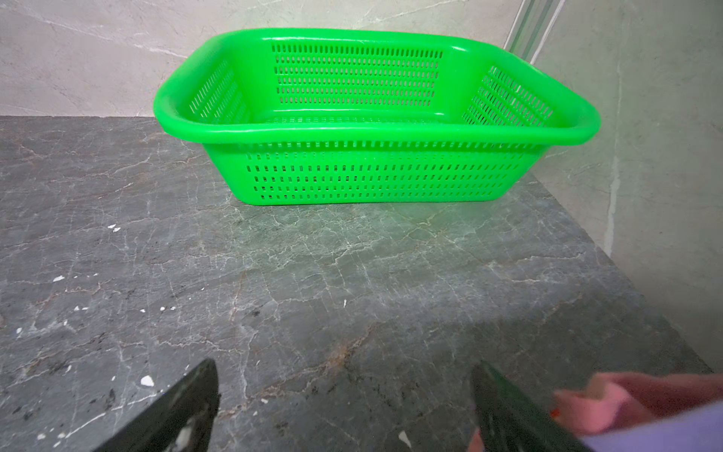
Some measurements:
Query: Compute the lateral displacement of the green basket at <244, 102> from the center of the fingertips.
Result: left by 13.3 centimetres
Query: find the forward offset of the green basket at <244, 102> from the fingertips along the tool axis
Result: 31.4 centimetres
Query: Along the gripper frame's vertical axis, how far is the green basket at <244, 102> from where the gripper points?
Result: up by 7.3 centimetres
